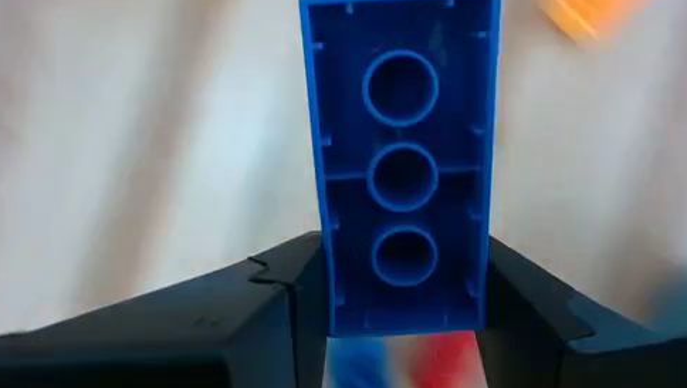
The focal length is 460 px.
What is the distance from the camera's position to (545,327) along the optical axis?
6.6 cm

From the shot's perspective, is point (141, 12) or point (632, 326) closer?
point (632, 326)

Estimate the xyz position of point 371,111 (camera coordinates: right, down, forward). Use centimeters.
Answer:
(0.5, -1.4, 7.7)

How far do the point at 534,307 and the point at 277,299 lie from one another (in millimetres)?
38

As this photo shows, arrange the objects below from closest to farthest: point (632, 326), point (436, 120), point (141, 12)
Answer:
point (632, 326), point (436, 120), point (141, 12)

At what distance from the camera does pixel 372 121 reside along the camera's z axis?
8.5 centimetres

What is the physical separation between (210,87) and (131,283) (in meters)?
0.13

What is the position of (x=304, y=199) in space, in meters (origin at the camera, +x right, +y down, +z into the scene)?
(-0.023, 0.003, 0.280)

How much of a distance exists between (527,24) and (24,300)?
1.139 ft

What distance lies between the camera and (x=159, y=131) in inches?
10.80

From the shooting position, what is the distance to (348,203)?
9.1cm

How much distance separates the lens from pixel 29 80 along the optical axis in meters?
0.27

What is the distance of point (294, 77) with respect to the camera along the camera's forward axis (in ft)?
0.90

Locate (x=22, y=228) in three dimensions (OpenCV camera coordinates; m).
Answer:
(-0.191, 0.020, 0.277)

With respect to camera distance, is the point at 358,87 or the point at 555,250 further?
the point at 555,250

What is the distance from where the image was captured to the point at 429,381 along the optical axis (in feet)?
0.86

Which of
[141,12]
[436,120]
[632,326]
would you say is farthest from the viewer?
[141,12]

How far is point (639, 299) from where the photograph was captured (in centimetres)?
28.9

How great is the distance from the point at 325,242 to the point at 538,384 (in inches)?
1.69

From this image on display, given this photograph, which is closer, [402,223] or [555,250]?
[402,223]

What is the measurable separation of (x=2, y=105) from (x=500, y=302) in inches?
12.04

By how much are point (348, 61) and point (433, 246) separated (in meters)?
0.04

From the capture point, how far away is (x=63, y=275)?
279 mm
